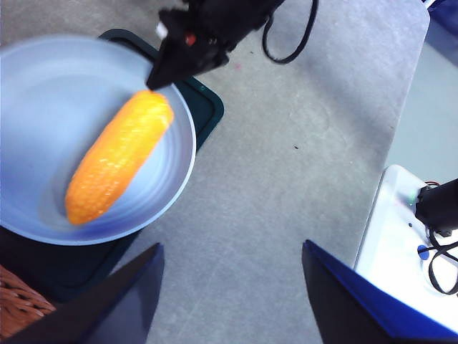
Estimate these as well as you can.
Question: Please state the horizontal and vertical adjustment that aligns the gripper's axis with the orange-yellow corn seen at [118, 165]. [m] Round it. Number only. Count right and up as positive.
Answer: (-0.10, -0.02)

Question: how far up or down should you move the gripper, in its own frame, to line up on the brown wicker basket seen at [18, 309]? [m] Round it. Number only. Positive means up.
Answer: -0.09

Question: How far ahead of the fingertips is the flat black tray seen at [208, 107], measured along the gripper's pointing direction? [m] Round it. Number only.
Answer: 0.29

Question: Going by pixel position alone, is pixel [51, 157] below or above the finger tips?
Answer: above

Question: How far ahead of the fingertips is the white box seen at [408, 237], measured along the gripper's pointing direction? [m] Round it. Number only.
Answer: 0.27

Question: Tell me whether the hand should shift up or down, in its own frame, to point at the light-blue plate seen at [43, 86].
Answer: up

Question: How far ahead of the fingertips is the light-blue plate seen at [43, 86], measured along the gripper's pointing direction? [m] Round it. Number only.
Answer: 0.23

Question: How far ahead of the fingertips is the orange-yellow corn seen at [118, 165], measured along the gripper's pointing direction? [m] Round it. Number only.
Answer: 0.16

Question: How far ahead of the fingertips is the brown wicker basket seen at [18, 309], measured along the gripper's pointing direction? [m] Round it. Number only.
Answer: 0.07

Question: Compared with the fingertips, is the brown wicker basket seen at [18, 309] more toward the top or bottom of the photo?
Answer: bottom

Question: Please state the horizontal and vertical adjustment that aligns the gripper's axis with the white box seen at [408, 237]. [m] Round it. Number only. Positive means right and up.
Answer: (+0.23, -0.16)

